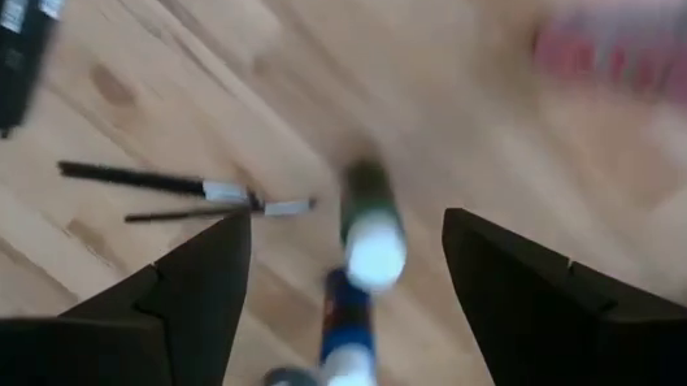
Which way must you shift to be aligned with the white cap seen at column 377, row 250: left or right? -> right
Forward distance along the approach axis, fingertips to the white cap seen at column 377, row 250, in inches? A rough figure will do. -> 3 in
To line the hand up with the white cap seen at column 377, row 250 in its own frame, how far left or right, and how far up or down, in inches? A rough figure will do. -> right by 1 in, down by 2 in
